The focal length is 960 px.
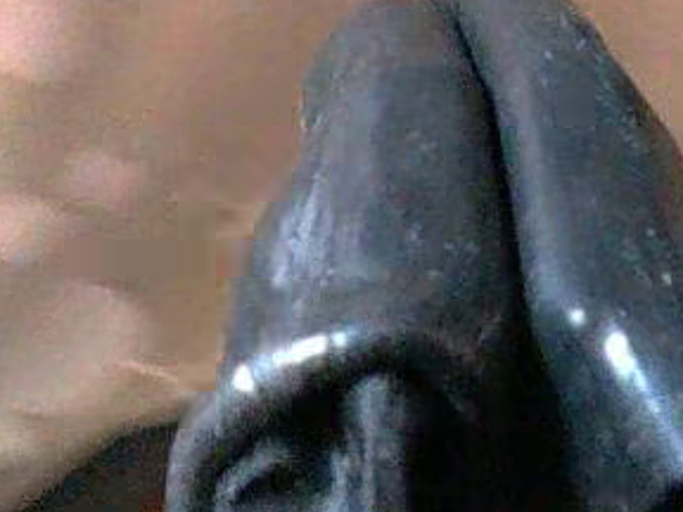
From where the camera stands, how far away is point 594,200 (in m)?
0.059

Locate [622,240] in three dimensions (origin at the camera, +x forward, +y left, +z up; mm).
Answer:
(58, -17, 1)

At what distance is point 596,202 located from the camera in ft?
0.193

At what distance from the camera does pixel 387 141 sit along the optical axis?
62mm

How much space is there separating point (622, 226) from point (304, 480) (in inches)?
1.00

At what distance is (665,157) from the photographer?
6.4 centimetres

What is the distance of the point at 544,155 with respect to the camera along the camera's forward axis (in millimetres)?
62

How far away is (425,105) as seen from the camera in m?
0.064

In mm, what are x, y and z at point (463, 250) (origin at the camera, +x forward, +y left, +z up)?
(58, -8, 0)

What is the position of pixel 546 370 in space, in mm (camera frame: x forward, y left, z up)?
(59, -13, -7)

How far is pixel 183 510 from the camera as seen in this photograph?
0.066 meters

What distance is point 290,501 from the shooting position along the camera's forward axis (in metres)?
0.062

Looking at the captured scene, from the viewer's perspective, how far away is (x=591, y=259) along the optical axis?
0.188ft
